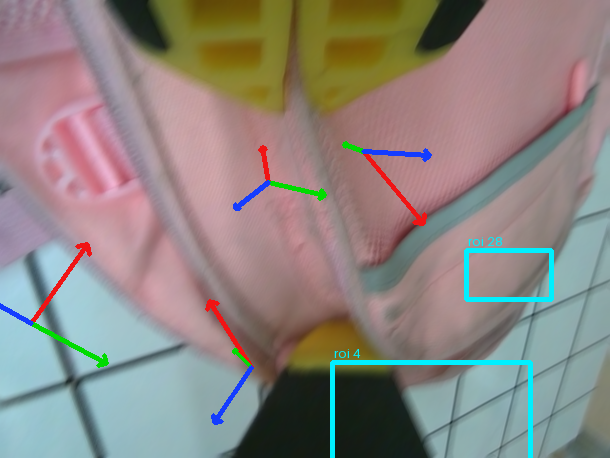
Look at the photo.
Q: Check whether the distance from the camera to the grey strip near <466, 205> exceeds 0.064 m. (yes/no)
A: yes
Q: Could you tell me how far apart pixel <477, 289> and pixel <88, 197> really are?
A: about 0.157 m
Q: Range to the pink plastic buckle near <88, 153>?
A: about 0.145 m
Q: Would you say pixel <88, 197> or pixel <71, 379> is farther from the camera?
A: pixel <71, 379>
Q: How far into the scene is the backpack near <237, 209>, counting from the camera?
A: about 0.134 m
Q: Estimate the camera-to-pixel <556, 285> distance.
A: about 0.394 m
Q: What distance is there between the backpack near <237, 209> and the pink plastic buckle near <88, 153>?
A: about 0.065 m
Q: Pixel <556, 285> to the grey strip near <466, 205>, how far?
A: about 0.340 m
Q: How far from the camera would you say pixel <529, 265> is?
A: about 0.164 m
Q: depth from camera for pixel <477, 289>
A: about 0.146 m
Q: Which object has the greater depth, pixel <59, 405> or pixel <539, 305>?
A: pixel <539, 305>
